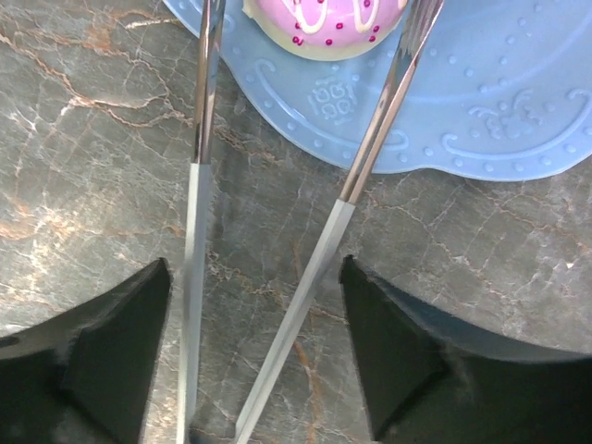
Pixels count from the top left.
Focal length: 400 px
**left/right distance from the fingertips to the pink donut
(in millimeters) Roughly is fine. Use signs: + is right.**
26

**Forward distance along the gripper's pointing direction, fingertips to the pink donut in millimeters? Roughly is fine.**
65

